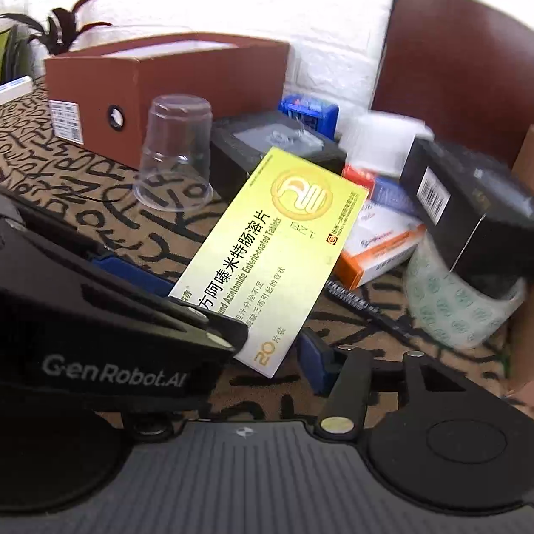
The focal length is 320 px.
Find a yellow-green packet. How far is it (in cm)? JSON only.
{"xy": [265, 262], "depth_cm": 16.3}
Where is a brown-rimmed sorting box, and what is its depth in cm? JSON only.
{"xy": [97, 91], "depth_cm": 24.7}
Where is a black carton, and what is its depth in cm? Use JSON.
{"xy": [487, 225], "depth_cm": 13.4}
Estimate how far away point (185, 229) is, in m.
0.232
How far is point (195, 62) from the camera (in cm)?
25.9
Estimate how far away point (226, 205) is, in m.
0.258
